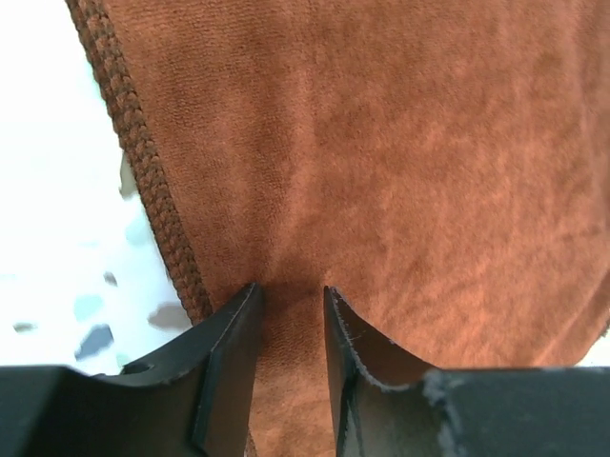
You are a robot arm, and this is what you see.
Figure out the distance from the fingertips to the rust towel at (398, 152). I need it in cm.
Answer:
7.1 centimetres.
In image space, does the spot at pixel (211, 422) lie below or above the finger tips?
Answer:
Below.
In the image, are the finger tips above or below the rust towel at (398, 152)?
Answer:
Below.
